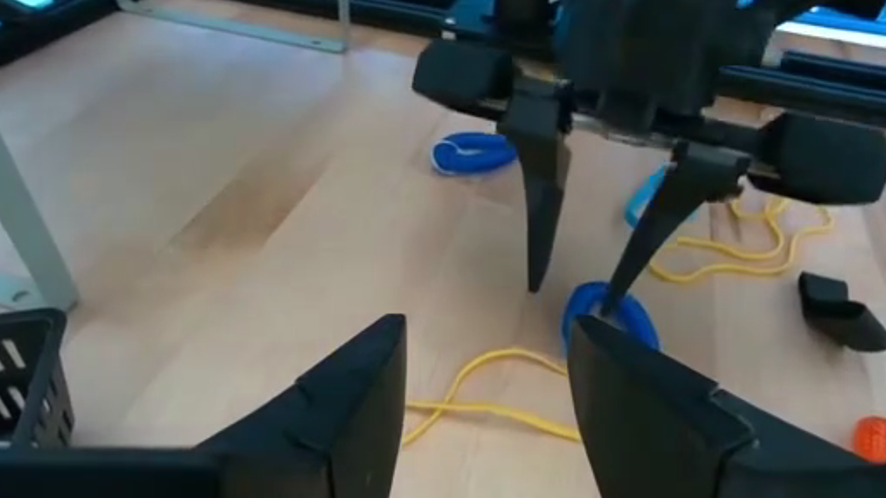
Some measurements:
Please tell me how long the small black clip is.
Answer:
about 50 millimeters
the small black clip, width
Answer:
about 20 millimeters
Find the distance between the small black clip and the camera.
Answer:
about 264 millimeters
